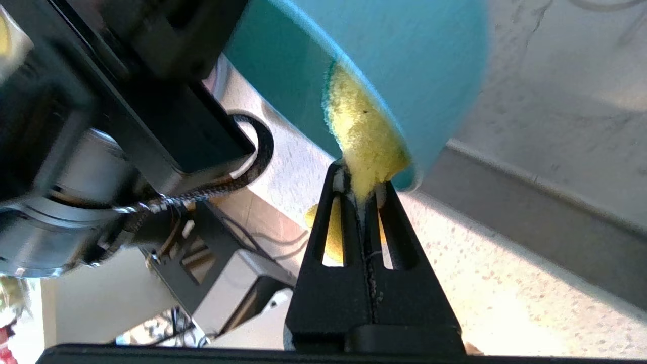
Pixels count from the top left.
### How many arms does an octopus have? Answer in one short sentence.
An octopus has eight arms.

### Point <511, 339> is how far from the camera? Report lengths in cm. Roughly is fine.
28 centimetres.

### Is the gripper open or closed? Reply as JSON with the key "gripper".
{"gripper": "closed"}

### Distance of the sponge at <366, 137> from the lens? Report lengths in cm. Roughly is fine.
10 centimetres.

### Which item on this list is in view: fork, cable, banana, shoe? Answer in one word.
Cable

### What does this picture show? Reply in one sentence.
A black robotic gripper pinches a yellow sponge at the rim of a teal container above a speckled countertop.

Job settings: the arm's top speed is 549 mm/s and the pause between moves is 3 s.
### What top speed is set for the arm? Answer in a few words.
549 mm/s

